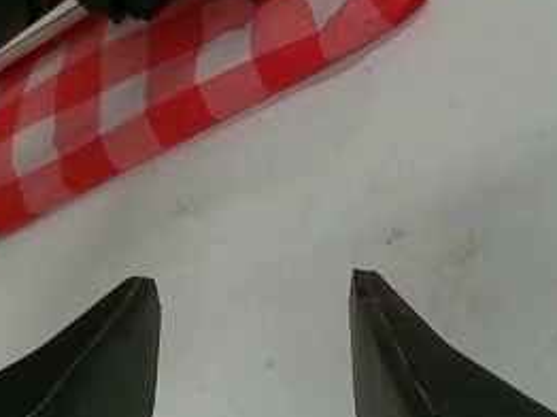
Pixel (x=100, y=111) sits 0.429m from the camera.
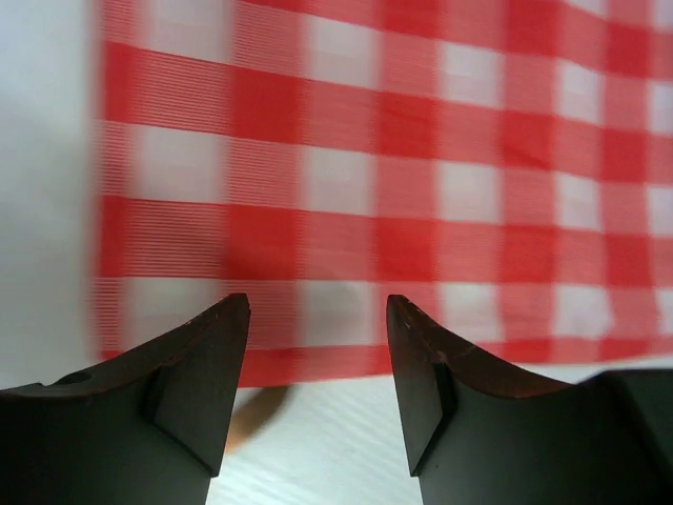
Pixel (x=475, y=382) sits 0.070m from the camera.
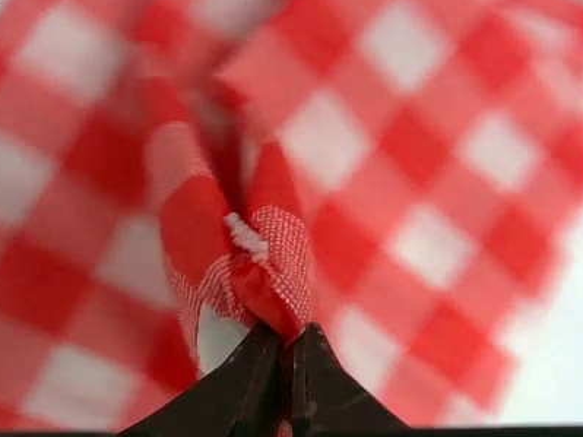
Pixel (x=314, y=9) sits 0.276m from the camera.
